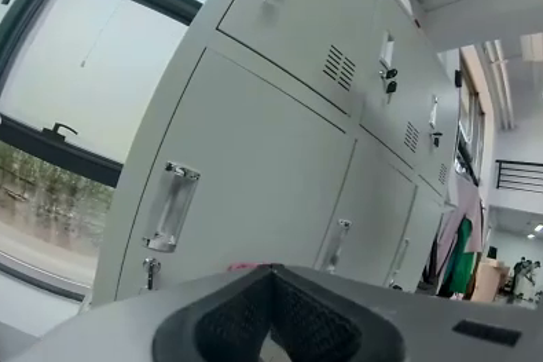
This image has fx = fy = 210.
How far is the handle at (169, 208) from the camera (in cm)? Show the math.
True size ≈ 4.1 cm
Endpoints: (152, 202), (186, 214)
Apparent size = sqrt((186 - 152)^2 + (214 - 202)^2) = 36 px
Depth = focal length * true size / apparent size = 210 * 4.1 / 36 = 23.9 cm
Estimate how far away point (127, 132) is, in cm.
73.4
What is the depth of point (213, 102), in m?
0.240
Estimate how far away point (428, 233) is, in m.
0.588
